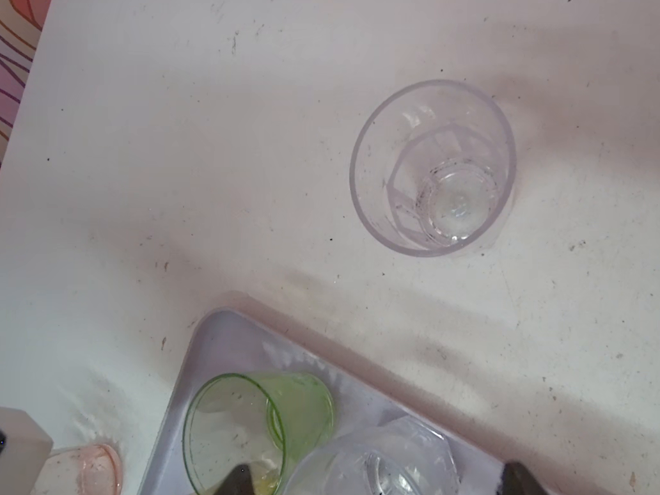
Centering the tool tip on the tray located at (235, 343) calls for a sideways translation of 4.5 in left.
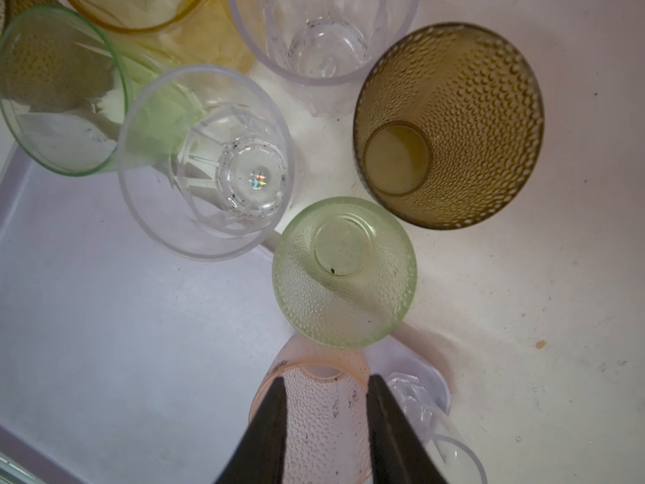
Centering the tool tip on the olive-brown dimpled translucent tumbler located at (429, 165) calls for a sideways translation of 3.0 in right.
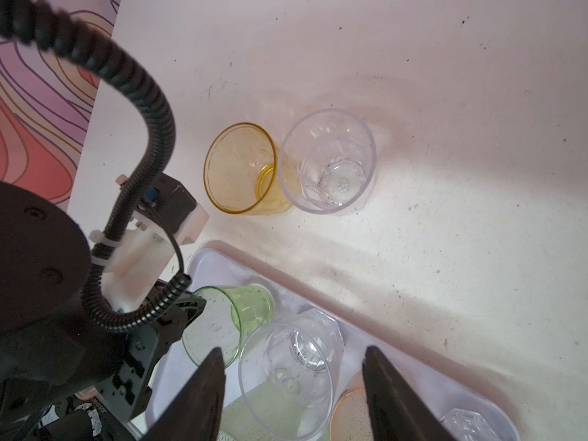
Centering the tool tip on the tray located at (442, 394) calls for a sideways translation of 5.5 in right.
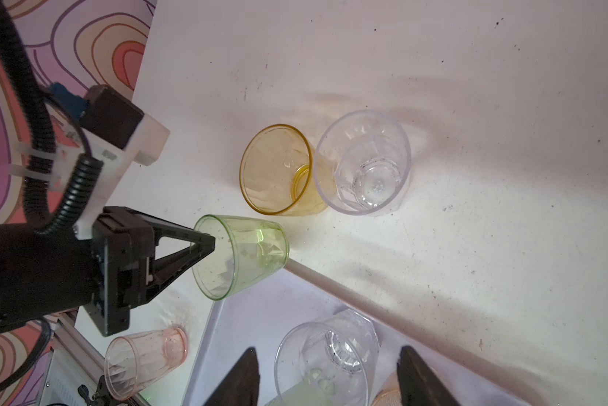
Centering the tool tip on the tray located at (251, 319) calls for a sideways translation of 4.1 in left.
